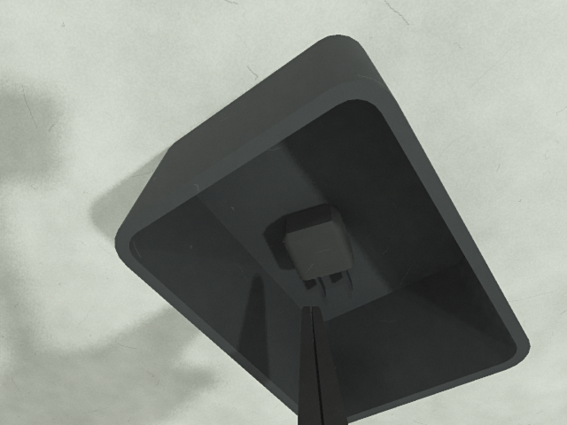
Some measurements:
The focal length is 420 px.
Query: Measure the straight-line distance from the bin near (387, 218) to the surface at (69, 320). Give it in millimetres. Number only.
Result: 177
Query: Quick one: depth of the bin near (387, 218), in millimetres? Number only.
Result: 180
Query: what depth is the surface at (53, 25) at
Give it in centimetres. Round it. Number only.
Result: 14
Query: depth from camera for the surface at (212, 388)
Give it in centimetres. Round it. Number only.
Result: 26
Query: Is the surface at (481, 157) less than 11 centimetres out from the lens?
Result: Nope.
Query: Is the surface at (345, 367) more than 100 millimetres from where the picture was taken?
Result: Yep.
